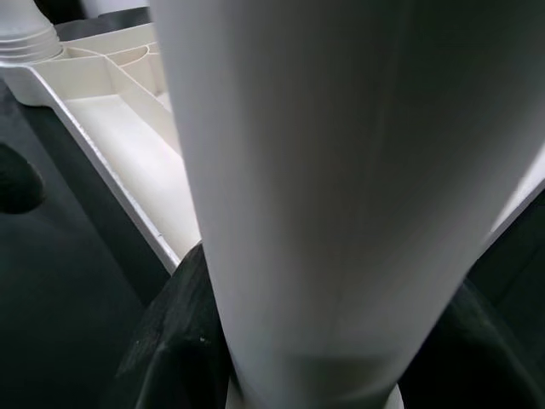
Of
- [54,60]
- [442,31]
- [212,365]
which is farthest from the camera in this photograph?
[54,60]

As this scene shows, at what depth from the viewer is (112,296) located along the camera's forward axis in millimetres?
176

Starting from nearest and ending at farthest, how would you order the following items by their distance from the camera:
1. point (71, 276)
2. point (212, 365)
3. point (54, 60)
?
point (212, 365)
point (71, 276)
point (54, 60)

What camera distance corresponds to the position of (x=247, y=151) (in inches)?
1.98

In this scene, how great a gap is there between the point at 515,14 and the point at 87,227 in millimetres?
225

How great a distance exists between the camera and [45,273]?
0.184m

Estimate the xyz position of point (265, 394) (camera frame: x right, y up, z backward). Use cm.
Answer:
(-0.1, -3.6, -6.3)

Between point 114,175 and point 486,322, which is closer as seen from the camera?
point 486,322

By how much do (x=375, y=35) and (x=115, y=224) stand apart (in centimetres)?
20.7

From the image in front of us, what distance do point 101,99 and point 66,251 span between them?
165 mm

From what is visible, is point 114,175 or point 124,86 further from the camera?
point 124,86

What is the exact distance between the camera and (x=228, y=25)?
4.2cm

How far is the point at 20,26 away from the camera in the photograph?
0.924 feet

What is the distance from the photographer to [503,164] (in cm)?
4.9

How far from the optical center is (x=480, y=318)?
0.202 ft

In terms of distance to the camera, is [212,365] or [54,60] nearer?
[212,365]

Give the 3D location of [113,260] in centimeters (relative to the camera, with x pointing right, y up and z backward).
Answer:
(-8.9, -3.4, -19.2)

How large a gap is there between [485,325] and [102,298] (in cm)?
17.1

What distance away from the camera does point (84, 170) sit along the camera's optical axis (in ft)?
0.802

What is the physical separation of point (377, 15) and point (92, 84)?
1.062 feet

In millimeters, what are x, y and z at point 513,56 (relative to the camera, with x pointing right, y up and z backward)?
(27, 16, -39)

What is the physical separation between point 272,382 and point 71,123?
238 millimetres

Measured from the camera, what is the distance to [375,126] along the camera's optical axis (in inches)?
1.73
